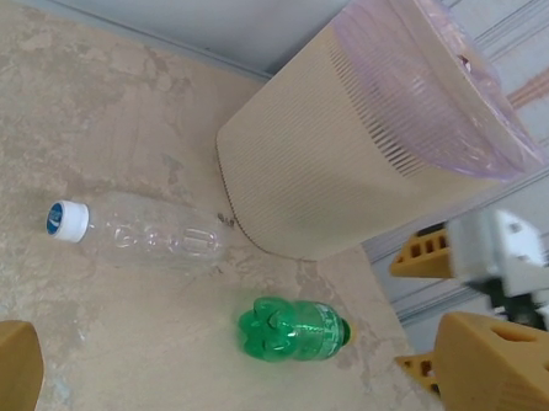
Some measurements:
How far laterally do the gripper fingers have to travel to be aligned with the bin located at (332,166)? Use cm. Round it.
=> right by 10 centimeters
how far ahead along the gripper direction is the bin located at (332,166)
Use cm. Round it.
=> 37 centimeters
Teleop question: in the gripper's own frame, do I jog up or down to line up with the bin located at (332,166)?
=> down
